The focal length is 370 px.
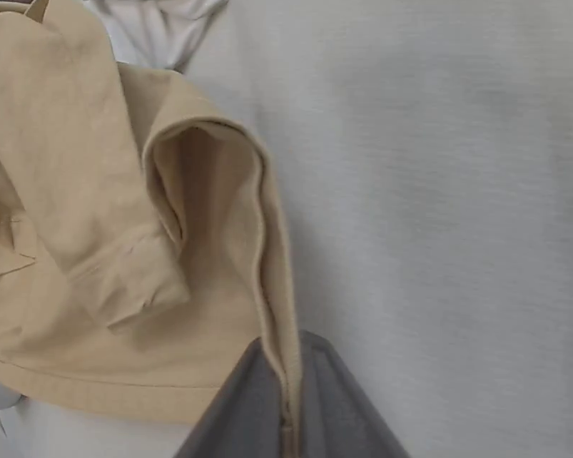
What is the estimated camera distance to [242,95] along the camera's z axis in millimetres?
129

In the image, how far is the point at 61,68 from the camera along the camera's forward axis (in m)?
0.100

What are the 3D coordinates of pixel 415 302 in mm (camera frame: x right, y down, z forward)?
(32, 19, 91)

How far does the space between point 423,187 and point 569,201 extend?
35 millimetres

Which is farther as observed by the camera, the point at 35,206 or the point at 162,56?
the point at 162,56

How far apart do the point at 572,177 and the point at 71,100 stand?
136 mm

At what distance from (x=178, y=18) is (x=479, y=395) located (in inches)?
6.89

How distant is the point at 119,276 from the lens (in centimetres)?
9.8

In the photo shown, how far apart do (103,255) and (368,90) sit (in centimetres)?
8.8

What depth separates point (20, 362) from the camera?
163mm

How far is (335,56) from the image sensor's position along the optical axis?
106mm

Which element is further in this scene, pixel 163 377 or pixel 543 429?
pixel 163 377

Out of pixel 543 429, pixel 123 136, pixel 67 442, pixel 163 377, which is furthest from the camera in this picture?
pixel 67 442

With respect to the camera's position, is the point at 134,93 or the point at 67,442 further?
the point at 67,442

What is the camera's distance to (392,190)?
0.313ft

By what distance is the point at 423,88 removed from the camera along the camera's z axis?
0.295ft

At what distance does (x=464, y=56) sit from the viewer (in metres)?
0.083

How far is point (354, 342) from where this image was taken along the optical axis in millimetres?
101

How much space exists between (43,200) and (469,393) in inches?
4.86

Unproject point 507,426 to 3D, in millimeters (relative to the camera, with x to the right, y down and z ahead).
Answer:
(50, 48, 77)

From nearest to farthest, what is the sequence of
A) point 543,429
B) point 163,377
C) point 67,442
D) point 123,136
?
point 543,429
point 123,136
point 163,377
point 67,442

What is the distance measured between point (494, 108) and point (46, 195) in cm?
12.4

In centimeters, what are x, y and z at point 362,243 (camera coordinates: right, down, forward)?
(2.0, 0.4, 10.0)
